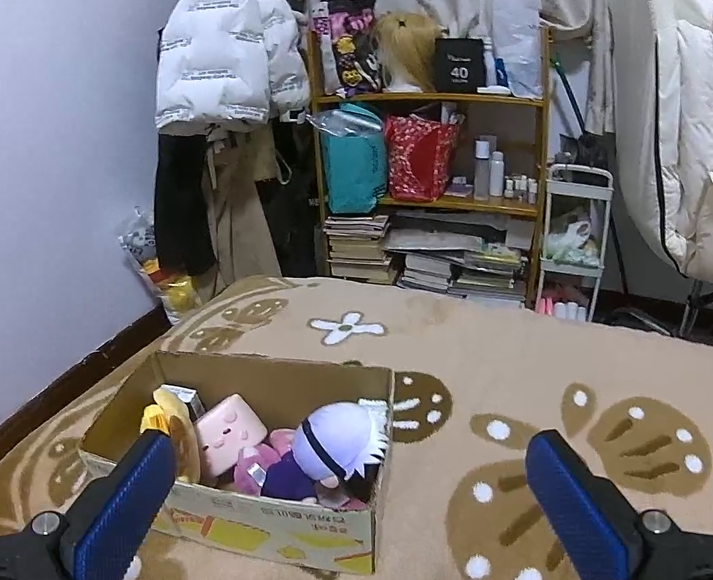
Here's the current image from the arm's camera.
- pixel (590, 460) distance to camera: 35.9 centimetres
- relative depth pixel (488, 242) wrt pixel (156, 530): 97.9 centimetres
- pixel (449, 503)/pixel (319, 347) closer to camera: pixel (449, 503)
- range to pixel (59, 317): 107.2 centimetres
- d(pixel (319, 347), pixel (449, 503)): 28.9 centimetres
